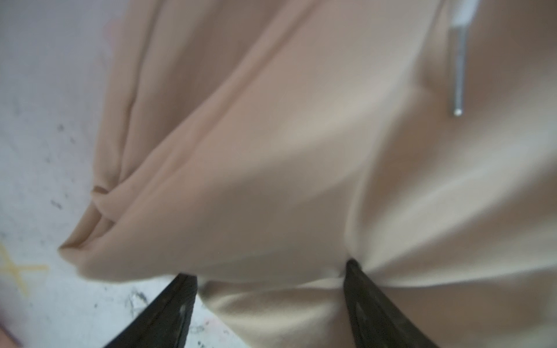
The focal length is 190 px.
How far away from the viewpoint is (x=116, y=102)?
2.85 inches

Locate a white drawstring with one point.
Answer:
[459, 79]

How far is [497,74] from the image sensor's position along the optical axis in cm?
5.9

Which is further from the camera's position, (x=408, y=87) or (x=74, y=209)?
(x=74, y=209)

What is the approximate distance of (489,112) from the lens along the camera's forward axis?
0.062 m

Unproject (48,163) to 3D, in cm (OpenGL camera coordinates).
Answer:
(-9.0, 0.2, -7.9)

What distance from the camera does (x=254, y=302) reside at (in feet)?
0.312

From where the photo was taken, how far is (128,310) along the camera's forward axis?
10.5cm

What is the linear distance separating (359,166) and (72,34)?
110mm

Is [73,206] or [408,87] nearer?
[408,87]

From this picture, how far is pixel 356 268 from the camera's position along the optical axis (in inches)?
3.51

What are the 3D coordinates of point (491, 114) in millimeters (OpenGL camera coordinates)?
(70, 16, -62)

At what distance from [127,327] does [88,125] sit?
6.8cm

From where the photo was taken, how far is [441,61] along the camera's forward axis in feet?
0.199

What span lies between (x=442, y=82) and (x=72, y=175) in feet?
0.464

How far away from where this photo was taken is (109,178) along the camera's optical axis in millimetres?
82

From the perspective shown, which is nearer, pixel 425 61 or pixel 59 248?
pixel 425 61

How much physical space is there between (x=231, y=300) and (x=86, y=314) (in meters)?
0.082
